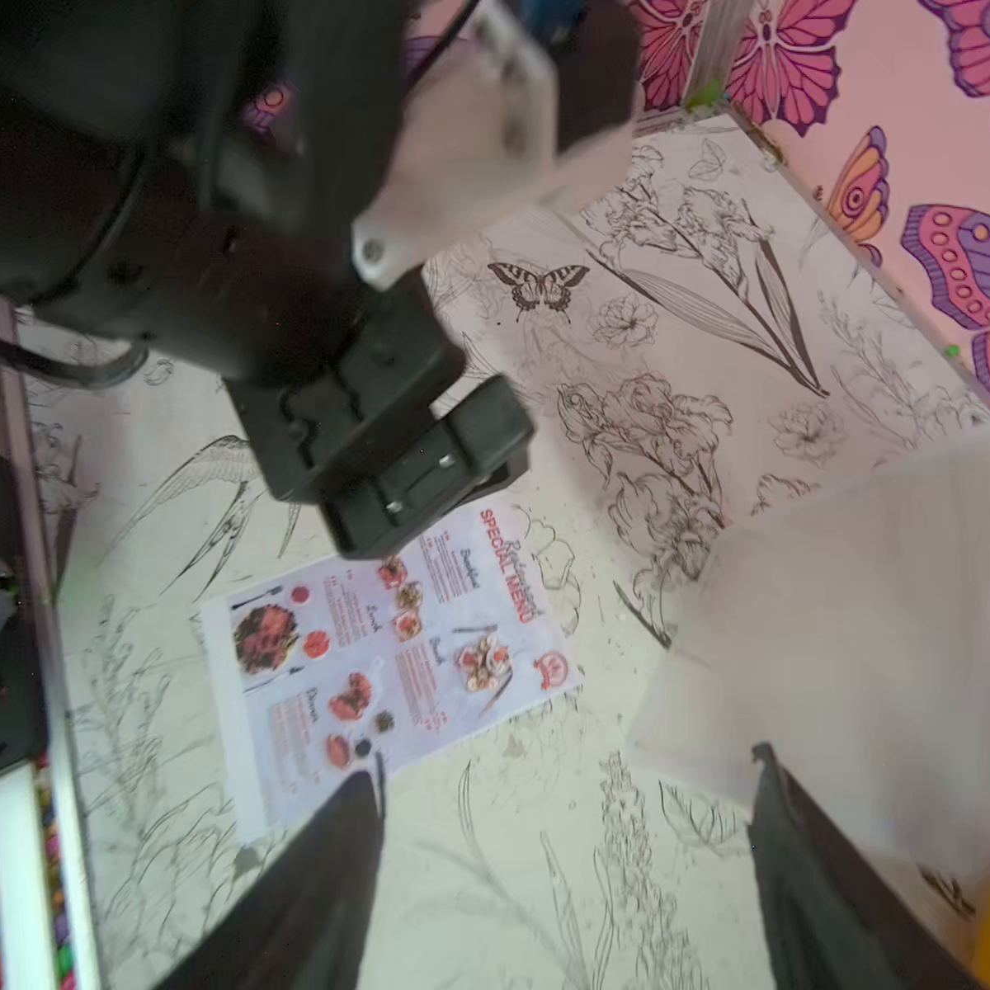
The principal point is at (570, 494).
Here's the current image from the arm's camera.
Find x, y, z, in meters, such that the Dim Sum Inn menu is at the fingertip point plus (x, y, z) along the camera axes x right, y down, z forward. (-0.113, 0.051, 0.263)
